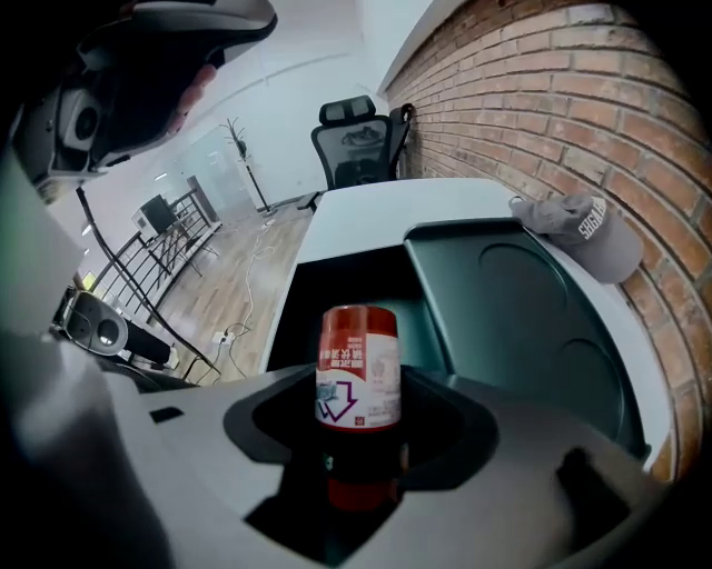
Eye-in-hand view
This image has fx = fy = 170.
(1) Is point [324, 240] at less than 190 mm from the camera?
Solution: No.
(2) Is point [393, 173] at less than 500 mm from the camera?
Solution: No.
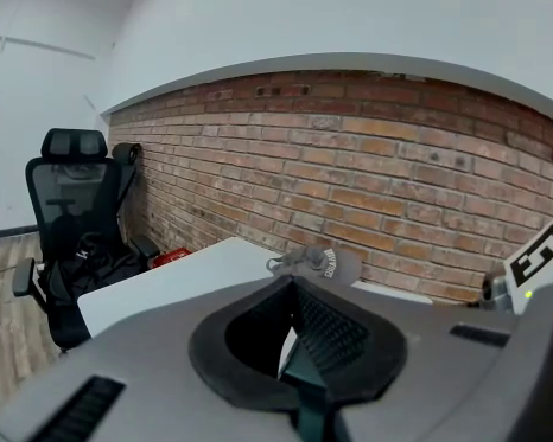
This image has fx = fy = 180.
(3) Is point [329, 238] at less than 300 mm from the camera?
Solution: No.
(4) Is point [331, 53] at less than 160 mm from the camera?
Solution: No.
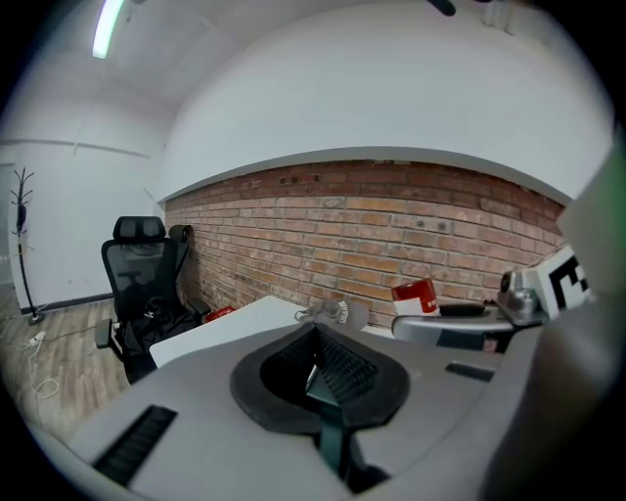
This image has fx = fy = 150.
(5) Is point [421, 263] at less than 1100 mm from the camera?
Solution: Yes.
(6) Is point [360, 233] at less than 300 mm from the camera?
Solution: No.
